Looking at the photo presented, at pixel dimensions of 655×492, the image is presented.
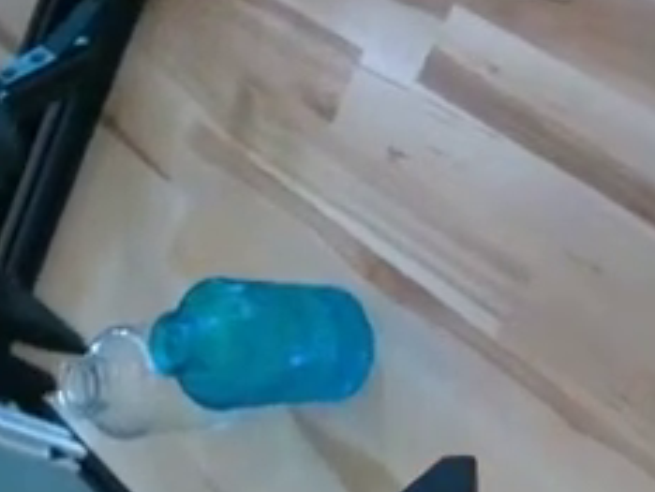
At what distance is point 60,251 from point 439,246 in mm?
312

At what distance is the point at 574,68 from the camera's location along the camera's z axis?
1.401ft

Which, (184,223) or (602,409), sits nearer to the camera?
(602,409)

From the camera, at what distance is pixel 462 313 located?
0.457 metres

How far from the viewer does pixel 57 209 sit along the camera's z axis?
2.209 feet

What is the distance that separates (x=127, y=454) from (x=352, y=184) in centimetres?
24.4

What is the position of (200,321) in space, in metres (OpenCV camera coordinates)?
(-0.057, 0.036, 0.442)

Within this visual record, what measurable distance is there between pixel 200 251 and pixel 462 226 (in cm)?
18.9

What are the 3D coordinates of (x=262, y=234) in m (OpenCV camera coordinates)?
(-0.035, -0.006, 0.552)

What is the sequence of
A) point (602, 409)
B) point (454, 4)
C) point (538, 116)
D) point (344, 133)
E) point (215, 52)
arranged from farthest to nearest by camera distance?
point (215, 52) → point (344, 133) → point (454, 4) → point (538, 116) → point (602, 409)

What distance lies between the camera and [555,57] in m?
0.435

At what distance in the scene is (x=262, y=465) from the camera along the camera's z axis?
1.768 ft

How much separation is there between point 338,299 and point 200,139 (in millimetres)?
158

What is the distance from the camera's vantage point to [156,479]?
597 mm

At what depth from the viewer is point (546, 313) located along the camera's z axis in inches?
16.77

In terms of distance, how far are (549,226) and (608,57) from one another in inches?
3.26

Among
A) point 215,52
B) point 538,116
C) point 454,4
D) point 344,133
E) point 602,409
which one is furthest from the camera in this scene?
point 215,52

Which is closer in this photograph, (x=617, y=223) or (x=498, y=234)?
(x=617, y=223)

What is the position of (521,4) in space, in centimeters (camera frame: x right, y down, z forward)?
(9.6, -11.9, 45.0)

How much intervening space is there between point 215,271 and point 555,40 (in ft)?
0.826

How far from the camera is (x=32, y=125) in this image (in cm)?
67.2

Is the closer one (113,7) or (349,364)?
(349,364)

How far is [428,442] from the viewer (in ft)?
1.522
